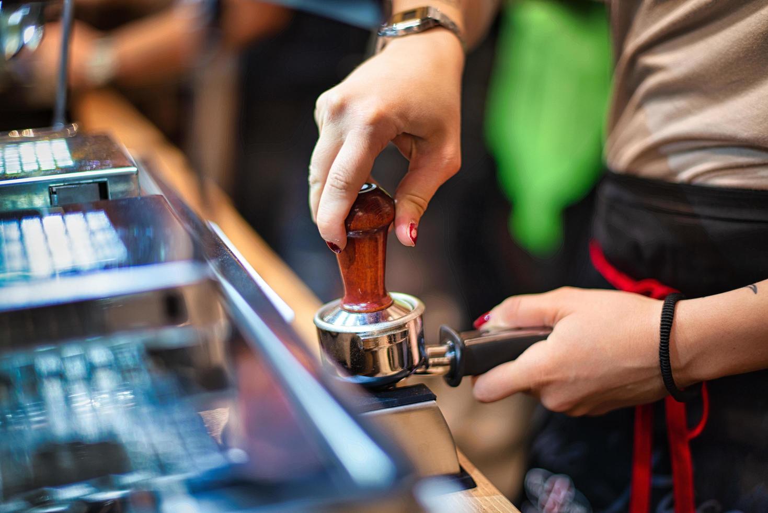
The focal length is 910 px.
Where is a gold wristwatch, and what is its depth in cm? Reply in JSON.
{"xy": [415, 24], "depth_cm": 57.7}
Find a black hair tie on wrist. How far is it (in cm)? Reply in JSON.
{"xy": [666, 352], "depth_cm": 53.8}
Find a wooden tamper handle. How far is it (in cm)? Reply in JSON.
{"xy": [365, 251], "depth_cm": 51.2}
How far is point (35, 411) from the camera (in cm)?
44.7
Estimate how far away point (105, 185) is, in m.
0.526
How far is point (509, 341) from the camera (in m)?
0.552
